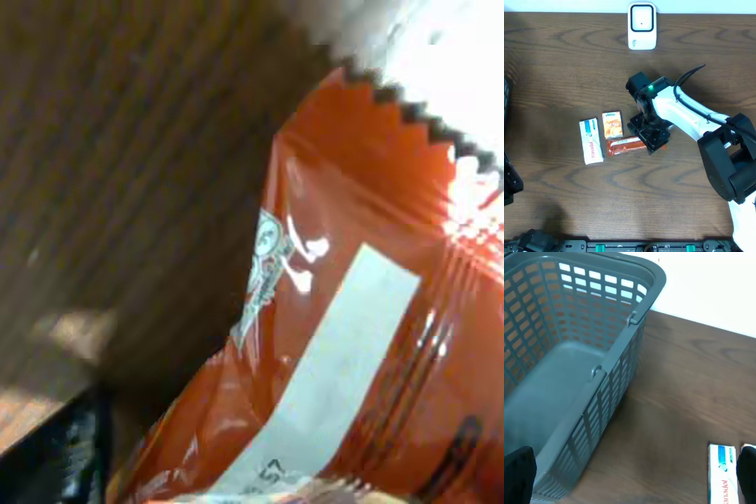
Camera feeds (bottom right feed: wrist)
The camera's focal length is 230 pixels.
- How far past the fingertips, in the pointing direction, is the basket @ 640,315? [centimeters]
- 24.4 centimeters.
